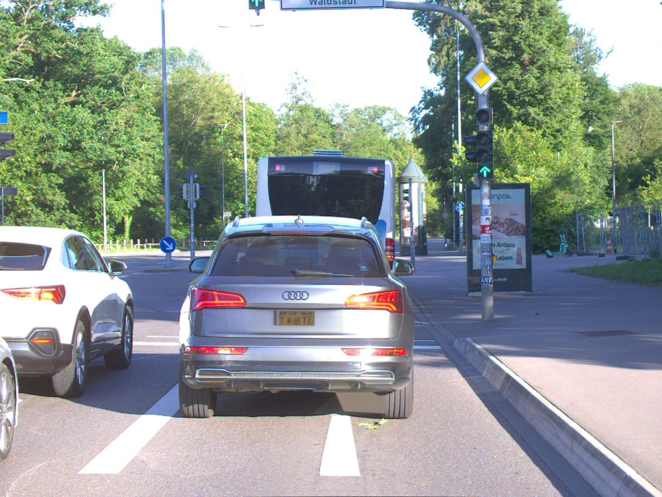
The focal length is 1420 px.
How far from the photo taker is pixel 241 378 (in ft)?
33.9

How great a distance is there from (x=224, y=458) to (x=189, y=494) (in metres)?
1.27

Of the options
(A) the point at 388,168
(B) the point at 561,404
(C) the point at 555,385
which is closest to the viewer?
(B) the point at 561,404

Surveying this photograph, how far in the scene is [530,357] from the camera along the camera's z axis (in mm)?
15236

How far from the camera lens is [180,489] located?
27.5 feet

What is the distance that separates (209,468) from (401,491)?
4.89 ft

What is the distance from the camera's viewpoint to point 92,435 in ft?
34.4

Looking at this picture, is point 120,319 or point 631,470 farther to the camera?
point 120,319

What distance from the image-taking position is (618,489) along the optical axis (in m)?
8.09

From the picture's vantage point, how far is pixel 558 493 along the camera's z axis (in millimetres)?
8341

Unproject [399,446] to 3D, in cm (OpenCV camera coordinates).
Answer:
(49, 142, 1022)

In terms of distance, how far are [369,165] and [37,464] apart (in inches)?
616

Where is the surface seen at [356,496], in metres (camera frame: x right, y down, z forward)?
(0.15, 1.43, 8.23)

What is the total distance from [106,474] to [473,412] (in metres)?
4.20

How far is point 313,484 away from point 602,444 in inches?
77.5

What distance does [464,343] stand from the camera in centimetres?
1946

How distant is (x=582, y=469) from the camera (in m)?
9.16

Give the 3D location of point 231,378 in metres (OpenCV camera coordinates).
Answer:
(-0.72, 0.94, 10.34)

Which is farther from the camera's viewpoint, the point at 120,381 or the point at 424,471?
the point at 120,381

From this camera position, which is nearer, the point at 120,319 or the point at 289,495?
the point at 289,495

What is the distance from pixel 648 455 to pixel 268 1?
1579cm

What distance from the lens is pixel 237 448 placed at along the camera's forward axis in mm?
10055

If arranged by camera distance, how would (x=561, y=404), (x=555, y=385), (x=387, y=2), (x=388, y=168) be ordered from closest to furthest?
1. (x=561, y=404)
2. (x=555, y=385)
3. (x=387, y=2)
4. (x=388, y=168)
